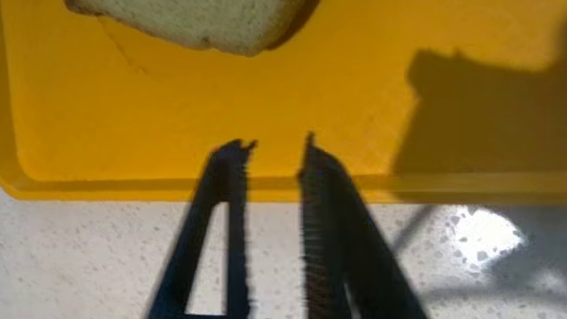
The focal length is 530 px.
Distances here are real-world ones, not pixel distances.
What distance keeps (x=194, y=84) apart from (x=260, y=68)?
42mm

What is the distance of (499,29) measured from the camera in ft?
0.754

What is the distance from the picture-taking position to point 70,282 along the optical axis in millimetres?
350

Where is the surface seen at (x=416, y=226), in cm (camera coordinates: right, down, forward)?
(6.0, 3.1, 25.0)

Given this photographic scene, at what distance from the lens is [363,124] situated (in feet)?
0.838

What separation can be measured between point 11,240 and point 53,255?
44 mm

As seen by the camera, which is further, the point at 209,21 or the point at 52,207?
the point at 52,207

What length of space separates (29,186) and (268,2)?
8.62 inches

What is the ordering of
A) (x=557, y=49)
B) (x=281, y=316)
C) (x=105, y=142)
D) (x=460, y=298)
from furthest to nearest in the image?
(x=105, y=142)
(x=281, y=316)
(x=460, y=298)
(x=557, y=49)

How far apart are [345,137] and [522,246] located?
0.089m

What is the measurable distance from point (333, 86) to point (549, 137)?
93mm

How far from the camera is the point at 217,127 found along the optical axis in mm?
289

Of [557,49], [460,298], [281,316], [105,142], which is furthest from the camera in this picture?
[105,142]

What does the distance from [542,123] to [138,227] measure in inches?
8.72

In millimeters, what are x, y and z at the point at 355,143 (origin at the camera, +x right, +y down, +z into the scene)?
(33, -7, 258)

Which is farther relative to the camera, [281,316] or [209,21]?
[281,316]

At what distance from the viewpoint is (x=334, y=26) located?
0.847 ft

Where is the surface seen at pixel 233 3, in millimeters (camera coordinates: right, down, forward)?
(-23, -70, 244)

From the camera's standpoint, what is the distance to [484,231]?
23.9cm

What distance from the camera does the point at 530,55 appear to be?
0.226m

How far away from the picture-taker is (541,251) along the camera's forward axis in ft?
0.757

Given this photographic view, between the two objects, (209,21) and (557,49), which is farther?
(209,21)

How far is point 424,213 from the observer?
0.815 ft
